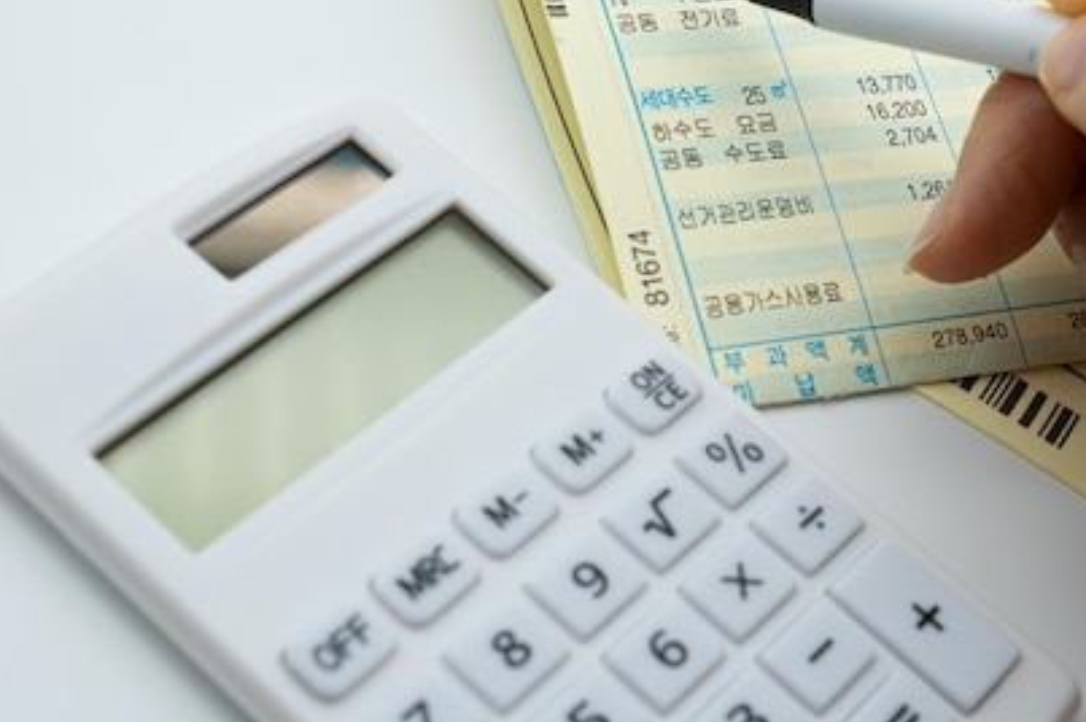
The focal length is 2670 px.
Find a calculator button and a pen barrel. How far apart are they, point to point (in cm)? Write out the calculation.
Calculator button: at (928, 626), depth ≈ 31.5 cm
Pen barrel: at (936, 17), depth ≈ 35.6 cm
Offset across the image ≈ 7.4 cm
Depth offset = 35.6 − 31.5 = 4.1 cm
Straight-line distance = √(offset across the image² + depth offset²) = √(7.4² + 4.1²) = 8.5 cm
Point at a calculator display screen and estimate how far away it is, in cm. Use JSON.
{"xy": [322, 378], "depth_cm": 32.6}
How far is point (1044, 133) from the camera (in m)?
0.359
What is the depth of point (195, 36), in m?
0.372
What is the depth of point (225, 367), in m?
0.324
